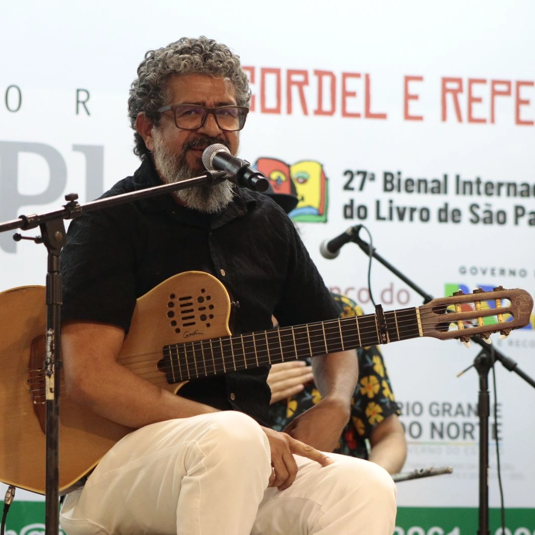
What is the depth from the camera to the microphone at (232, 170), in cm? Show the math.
Opposite edges: (202, 154), (268, 184)
Actual size across the line of sight ≈ 12.2 cm
Size in pixels = √((268 − 202)² + (184 − 154)²) = 72 px
Focal length ≈ 4410 px
Depth = focal length × actual size ÷ size in pixels = 4410 × 12.2 ÷ 72 = 747.2 cm
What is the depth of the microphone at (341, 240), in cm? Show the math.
Opposite edges: (319, 250), (360, 227)
Actual size across the line of sight ≈ 8.9 cm
Size in pixels = √((360 − 319)² + (250 − 227)²) = 47 px
Depth = focal length × actual size ÷ size in pixels = 4410 × 8.9 ÷ 47 = 835.1 cm
